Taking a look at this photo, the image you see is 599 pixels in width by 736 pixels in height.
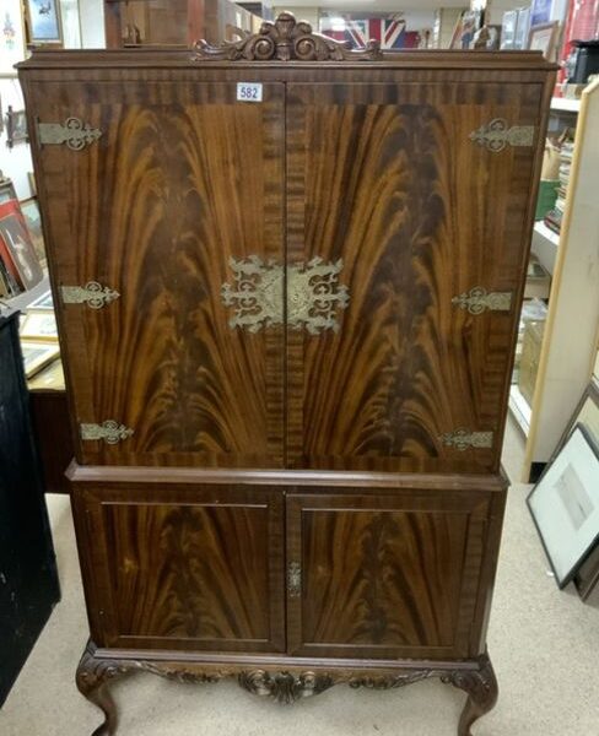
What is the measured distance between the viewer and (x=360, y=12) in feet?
23.1

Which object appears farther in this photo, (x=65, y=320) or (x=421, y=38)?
(x=421, y=38)

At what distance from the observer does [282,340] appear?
1186 millimetres

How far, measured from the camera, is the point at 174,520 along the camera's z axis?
1.34m

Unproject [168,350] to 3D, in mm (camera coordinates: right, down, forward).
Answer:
(-227, -31, 1202)

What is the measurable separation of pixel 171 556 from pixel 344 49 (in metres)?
0.97

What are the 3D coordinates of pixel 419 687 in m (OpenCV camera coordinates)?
(0.29, 0.78, 1.68)

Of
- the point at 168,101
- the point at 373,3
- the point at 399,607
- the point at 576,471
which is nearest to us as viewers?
the point at 168,101

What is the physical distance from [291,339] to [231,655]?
0.72 meters

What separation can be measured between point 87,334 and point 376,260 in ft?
1.67

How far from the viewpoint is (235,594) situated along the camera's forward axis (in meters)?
1.41

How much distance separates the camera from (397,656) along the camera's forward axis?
1.43 meters

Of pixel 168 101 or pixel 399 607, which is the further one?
pixel 399 607

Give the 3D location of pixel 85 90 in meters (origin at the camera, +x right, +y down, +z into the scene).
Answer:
(-0.32, -0.42, 1.05)

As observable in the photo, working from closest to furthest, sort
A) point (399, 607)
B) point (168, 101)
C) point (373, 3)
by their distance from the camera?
point (168, 101)
point (399, 607)
point (373, 3)

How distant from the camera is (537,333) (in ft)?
8.72

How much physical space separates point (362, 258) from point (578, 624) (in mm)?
1325

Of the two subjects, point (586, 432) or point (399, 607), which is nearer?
point (399, 607)

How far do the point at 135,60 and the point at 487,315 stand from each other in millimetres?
685

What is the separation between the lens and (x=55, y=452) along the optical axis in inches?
79.7

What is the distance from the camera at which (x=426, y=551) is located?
135cm

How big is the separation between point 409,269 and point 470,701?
0.94 meters

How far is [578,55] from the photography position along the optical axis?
7.19 feet
